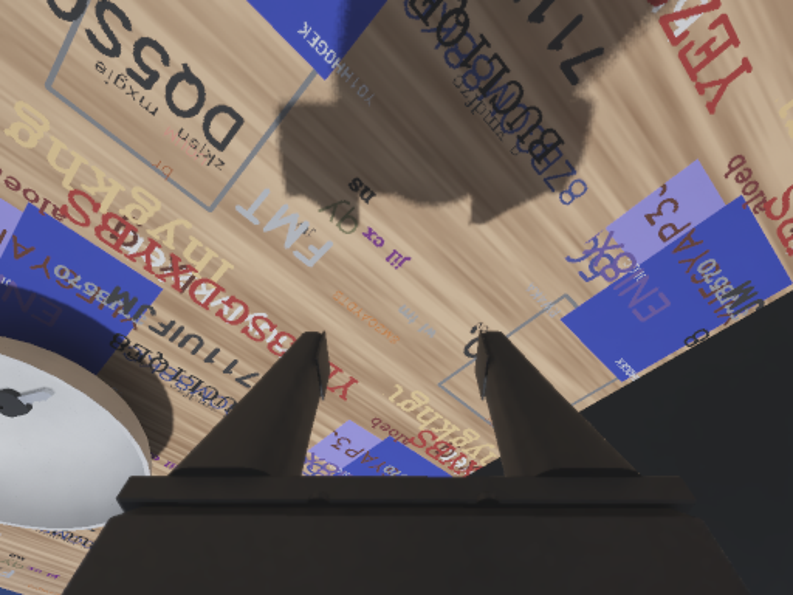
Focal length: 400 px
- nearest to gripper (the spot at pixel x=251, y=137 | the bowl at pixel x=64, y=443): the spot at pixel x=251, y=137
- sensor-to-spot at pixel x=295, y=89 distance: 6.6 in
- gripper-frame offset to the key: left 9.6 in, down 4.1 in, forward 2.9 in
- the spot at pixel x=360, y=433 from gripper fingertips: 6.6 in
